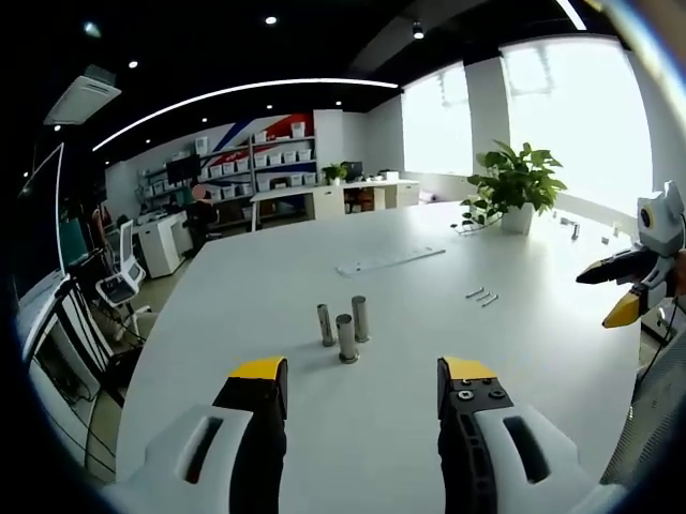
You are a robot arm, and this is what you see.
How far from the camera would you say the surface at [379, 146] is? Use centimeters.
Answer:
It's 492.9 centimeters away.
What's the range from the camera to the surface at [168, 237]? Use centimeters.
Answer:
Close to 253.8 centimeters.
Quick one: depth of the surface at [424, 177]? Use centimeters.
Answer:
Somewhere near 368.2 centimeters.
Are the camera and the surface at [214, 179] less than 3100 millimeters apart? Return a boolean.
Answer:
False
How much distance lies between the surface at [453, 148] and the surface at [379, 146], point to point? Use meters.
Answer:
They're about 2.446 meters apart.
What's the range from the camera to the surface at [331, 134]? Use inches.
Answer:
Close to 196.0 inches.
